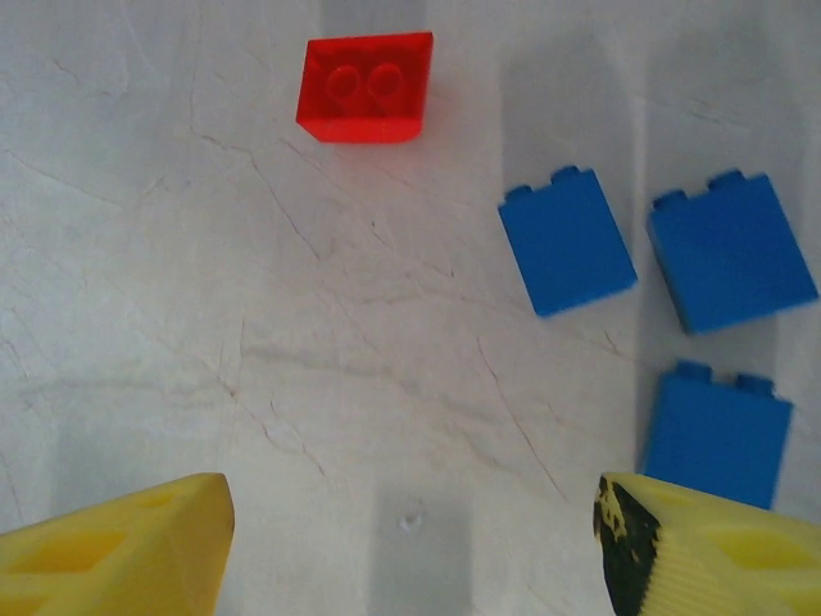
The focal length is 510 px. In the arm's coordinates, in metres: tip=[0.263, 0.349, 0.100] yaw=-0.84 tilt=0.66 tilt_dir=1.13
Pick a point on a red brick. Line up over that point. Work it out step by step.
Red brick: pixel (366, 87)
Spot straight below the gripper: (483, 443)
Error right in the picture ≈ -0.032 m
Error up in the picture ≈ 0.123 m
Picture right, in the arm's axes = (cos(yaw), sin(yaw)) = (cos(-0.84), sin(-0.84)) = (0.667, -0.745)
Picture up, in the arm's axes = (-sin(yaw), cos(yaw)) = (0.745, 0.667)
Move = error right · picture right + error up · picture up = -0.032 · (0.667, -0.745) + 0.123 · (0.745, 0.667) = (0.070, 0.106) m
Goal = tip + move = (0.263, 0.349) + (0.070, 0.106) = (0.333, 0.455) m
Length of the move = √(0.070² + 0.106²) = 0.127 m
Lined up already (within 0.02 m)? 0.127 ≥ 0.02, so no
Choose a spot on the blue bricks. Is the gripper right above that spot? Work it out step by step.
Blue bricks: pixel (565, 239)
Spot straight below the gripper: (483, 443)
Error right in the picture ≈ 0.030 m
Error up in the picture ≈ 0.064 m
Picture right, in the arm's axes = (cos(yaw), sin(yaw)) = (cos(-0.84), sin(-0.84)) = (0.667, -0.745)
Picture up, in the arm's axes = (-sin(yaw), cos(yaw)) = (0.745, 0.667)
Move = error right · picture right + error up · picture up = 0.030 · (0.667, -0.745) + 0.064 · (0.745, 0.667) = (0.068, 0.020) m
Goal = tip + move = (0.263, 0.349) + (0.068, 0.020) = (0.331, 0.369) m
Length of the move = √(0.068² + 0.020²) = 0.071 m
Lined up (within 0.02 m)? 0.071 ≥ 0.02, so no
